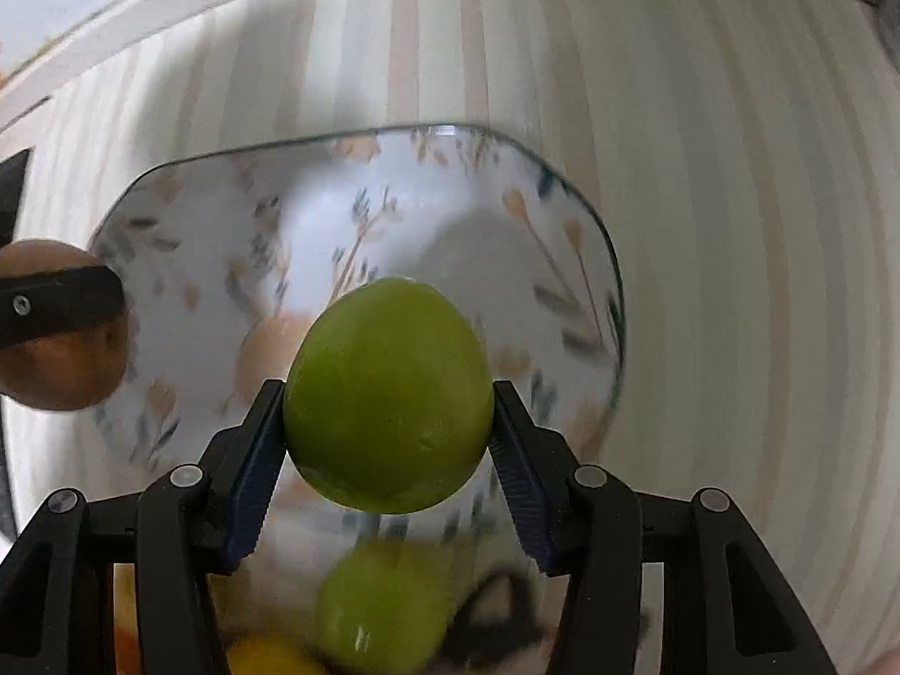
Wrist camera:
Check this for me: is the green apple seen at [387, 409] narrower than 90 millimeters? Yes or no?
yes
To get to the green apple seen at [387, 409] in this view, which way must the flowery plate seen at [228, 250] slide, left or right?
right
Is the green apple seen at [387, 409] farther from the camera than the flowery plate seen at [228, 250]? Answer farther if so, closer if not.
closer
Direction in the image for moving the flowery plate seen at [228, 250] to the green apple seen at [387, 409]? Answer up or down.
down
